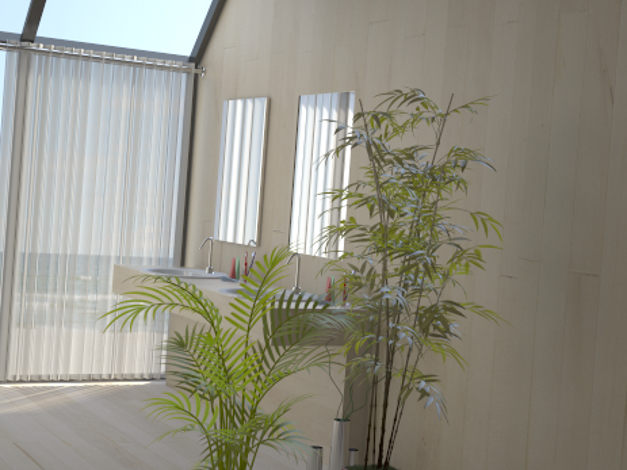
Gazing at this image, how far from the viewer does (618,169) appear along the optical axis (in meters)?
4.25

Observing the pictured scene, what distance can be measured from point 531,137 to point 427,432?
1.44m

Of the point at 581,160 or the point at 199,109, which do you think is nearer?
the point at 581,160

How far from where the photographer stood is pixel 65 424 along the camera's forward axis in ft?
21.3

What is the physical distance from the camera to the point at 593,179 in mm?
4370

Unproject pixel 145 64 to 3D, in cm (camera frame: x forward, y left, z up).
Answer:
(777, 107, 109)

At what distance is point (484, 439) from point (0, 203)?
3.77 m

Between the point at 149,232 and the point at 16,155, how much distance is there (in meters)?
0.96

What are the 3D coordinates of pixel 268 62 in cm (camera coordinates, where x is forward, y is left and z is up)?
(704, 26, 101)

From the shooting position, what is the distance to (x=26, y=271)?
758 centimetres

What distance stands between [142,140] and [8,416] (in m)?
2.07

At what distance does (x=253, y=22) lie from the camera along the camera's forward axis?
7274 mm

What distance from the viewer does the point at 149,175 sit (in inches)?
311

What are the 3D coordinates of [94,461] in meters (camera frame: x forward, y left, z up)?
(5.70, 1.01, -1.05)

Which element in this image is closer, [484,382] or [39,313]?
[484,382]

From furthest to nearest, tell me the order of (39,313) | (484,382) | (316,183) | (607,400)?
1. (39,313)
2. (316,183)
3. (484,382)
4. (607,400)

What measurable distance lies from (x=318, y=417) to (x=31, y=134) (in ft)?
9.08

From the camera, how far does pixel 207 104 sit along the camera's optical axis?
7.87 meters

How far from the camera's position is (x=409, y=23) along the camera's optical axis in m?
5.62

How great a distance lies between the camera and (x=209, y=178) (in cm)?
779

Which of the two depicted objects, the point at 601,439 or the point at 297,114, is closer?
the point at 601,439

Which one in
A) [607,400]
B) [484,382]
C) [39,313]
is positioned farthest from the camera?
[39,313]

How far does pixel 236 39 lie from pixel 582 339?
380 cm
